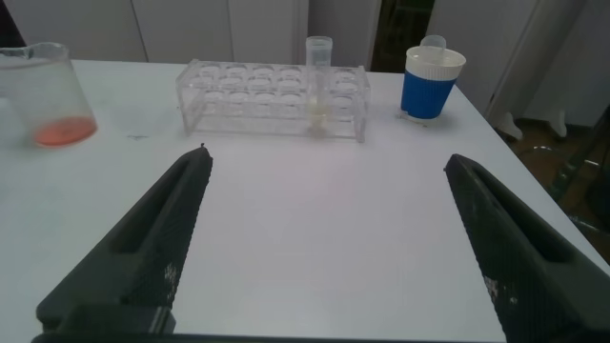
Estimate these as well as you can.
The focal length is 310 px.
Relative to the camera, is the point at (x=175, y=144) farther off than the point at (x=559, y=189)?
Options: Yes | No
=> No
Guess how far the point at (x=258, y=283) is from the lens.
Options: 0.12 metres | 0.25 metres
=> 0.25 metres
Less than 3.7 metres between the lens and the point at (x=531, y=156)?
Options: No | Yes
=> Yes
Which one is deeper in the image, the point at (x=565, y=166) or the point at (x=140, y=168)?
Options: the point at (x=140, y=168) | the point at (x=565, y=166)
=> the point at (x=565, y=166)
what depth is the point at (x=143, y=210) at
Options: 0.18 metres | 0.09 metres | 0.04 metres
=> 0.09 metres
